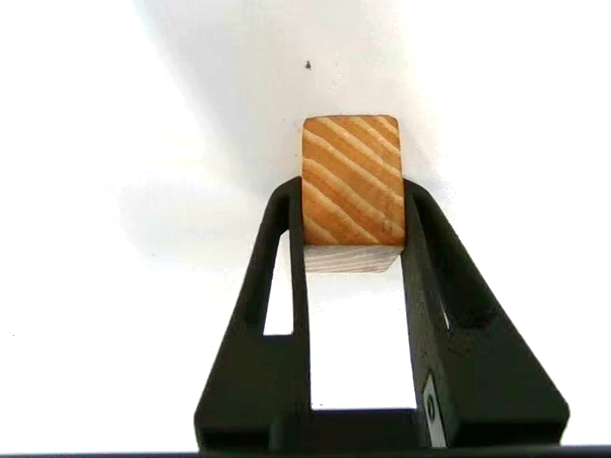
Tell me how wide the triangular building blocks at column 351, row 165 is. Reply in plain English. About 23 mm.
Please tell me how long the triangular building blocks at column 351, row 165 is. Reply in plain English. Best guess, 41 mm.
